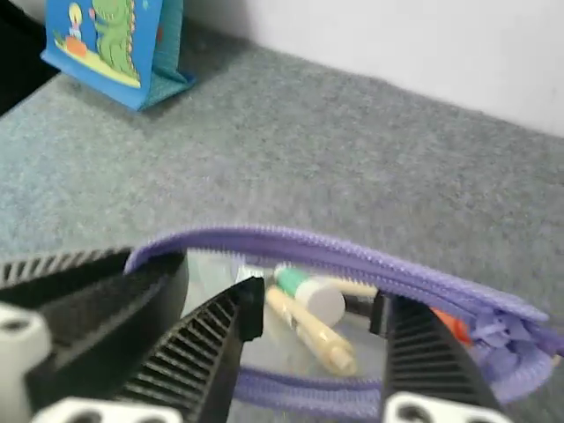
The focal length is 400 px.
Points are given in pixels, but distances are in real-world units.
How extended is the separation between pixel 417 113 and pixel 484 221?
0.132 m

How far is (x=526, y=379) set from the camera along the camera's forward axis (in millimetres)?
104

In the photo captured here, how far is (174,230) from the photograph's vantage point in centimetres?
35.8

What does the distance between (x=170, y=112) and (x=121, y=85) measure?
2.34 inches

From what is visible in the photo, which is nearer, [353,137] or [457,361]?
[457,361]

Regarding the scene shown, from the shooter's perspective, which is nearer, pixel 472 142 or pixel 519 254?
pixel 519 254

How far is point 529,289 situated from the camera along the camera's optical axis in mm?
284

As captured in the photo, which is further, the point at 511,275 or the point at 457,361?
the point at 511,275

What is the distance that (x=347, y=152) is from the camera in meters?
0.378

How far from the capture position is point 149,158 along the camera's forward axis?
41.4cm

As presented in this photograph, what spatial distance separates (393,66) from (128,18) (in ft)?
0.909

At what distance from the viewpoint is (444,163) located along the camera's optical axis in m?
0.355

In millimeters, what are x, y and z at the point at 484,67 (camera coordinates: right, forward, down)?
(170, 350, -127)

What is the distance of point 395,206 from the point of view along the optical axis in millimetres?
338

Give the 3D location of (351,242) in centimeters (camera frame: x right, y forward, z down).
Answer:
(5.0, 32.5, 2.5)

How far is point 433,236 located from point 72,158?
1.233 ft

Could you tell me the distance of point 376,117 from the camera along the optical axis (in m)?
0.397
